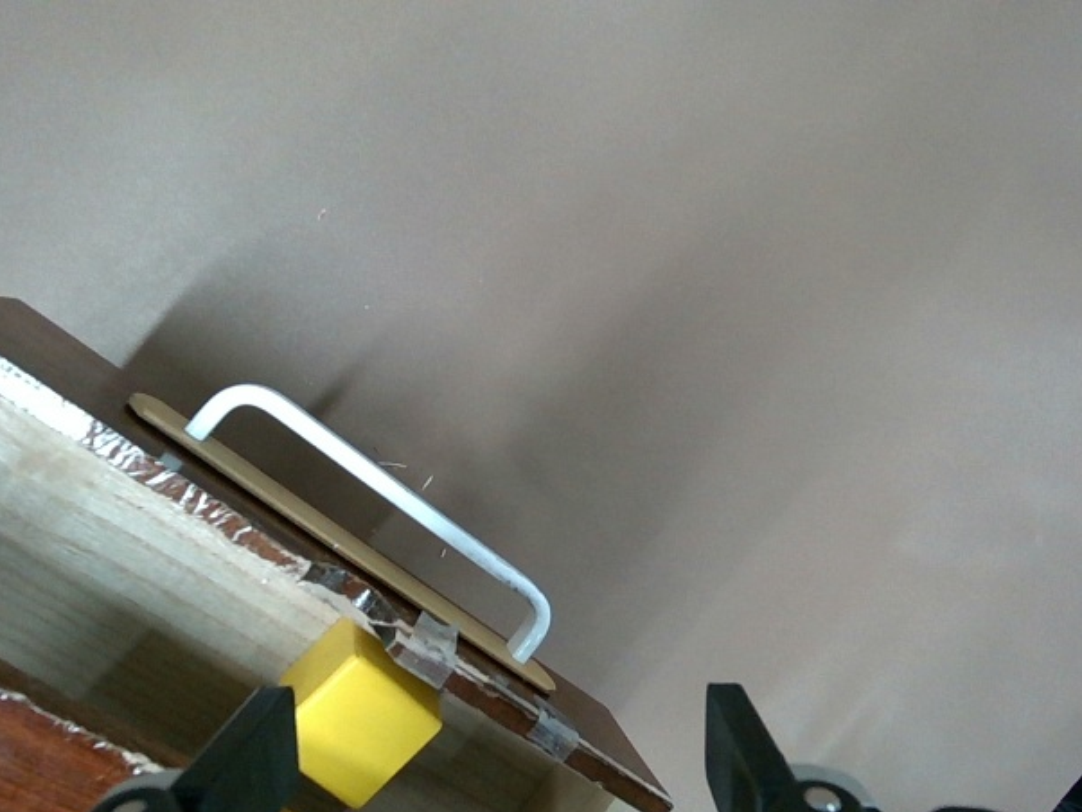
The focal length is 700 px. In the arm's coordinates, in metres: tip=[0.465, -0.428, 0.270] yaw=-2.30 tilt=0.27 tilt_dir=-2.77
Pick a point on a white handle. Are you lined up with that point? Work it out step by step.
White handle: pixel (284, 412)
Where the gripper would land: (442, 525)
Gap right in the image ≈ -0.057 m
Gap up in the image ≈ 0.052 m
Image right, in the arm's axes = (cos(yaw), sin(yaw)) = (cos(-2.30), sin(-2.30)) = (-0.666, -0.746)
Image up, in the arm's axes = (-sin(yaw), cos(yaw)) = (0.746, -0.666)
Move = gap right × image right + gap up × image up = -0.057 × (-0.666, -0.746) + 0.052 × (0.746, -0.666) = (0.077, 0.008) m
Goal = tip + move = (0.465, -0.428) + (0.077, 0.008) = (0.542, -0.420) m
Distance to move = √(0.077² + 0.008²) = 0.077 m
Lined up (within 0.02 m)? 0.077 ≥ 0.02, so no
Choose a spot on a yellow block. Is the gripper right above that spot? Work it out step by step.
Yellow block: pixel (365, 714)
Where the gripper would land: (442, 525)
Gap right in the image ≈ -0.036 m
Gap up in the image ≈ -0.067 m
Image right, in the arm's axes = (cos(yaw), sin(yaw)) = (cos(-2.30), sin(-2.30)) = (-0.666, -0.746)
Image up, in the arm's axes = (-sin(yaw), cos(yaw)) = (0.746, -0.666)
Move = gap right × image right + gap up × image up = -0.036 × (-0.666, -0.746) + (-0.067) × (0.746, -0.666) = (-0.026, 0.071) m
Goal = tip + move = (0.465, -0.428) + (-0.026, 0.071) = (0.439, -0.357) m
Distance to move = √((-0.026)² + 0.071²) = 0.076 m
Lined up (within 0.02 m)? 0.076 ≥ 0.02, so no
